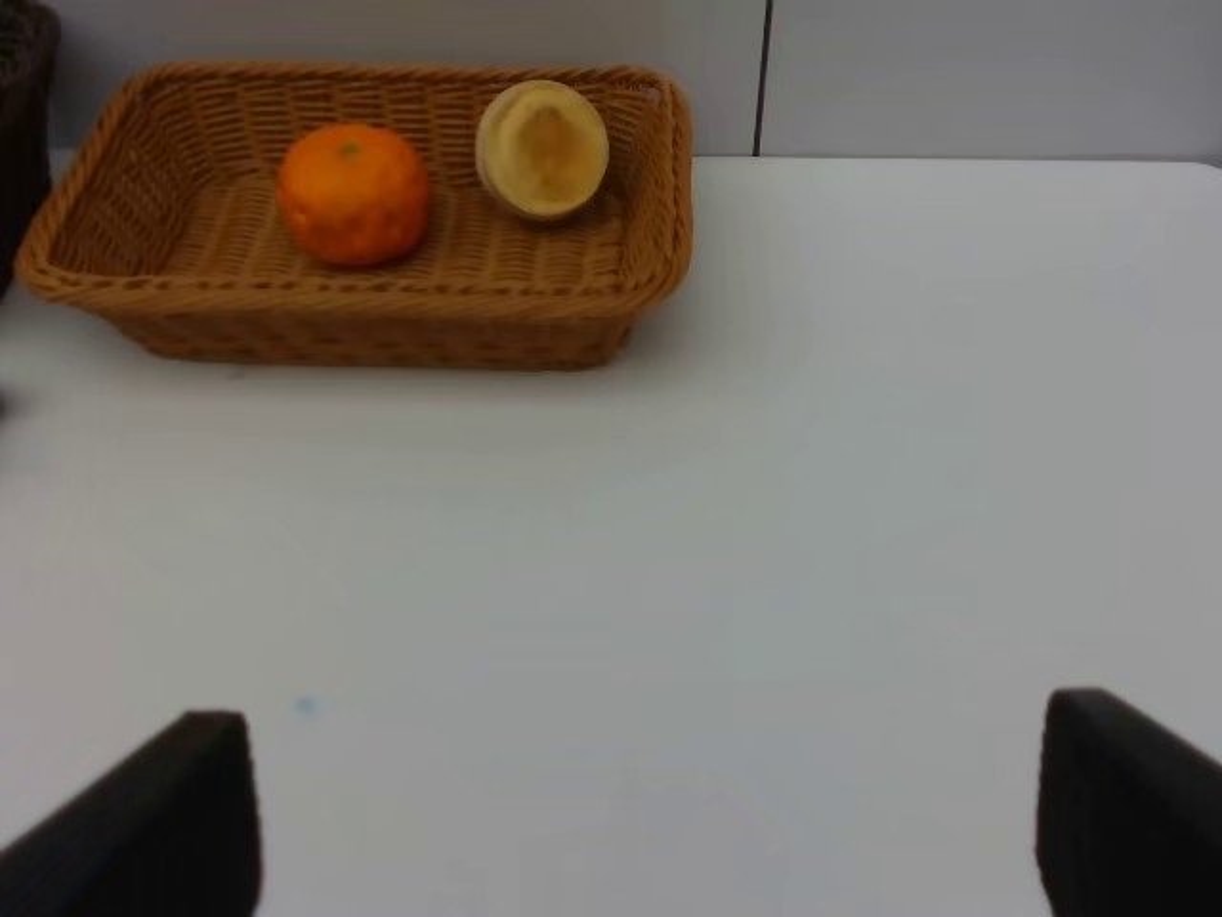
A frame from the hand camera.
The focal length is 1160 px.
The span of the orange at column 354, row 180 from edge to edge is 2.9 inches.
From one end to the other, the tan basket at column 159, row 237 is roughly 11.8 inches.
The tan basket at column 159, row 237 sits 24.1 inches from the camera.
